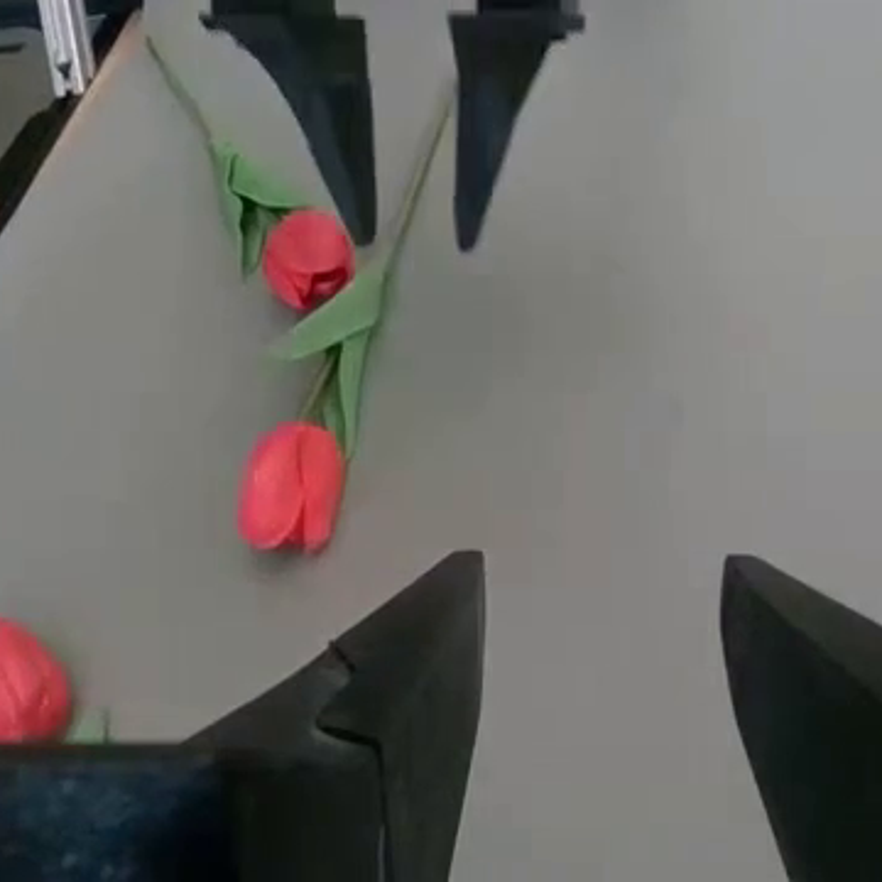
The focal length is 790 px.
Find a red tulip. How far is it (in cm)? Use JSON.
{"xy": [290, 501], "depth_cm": 25.0}
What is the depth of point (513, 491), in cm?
27.0
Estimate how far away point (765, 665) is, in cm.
8.9
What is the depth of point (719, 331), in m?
0.300
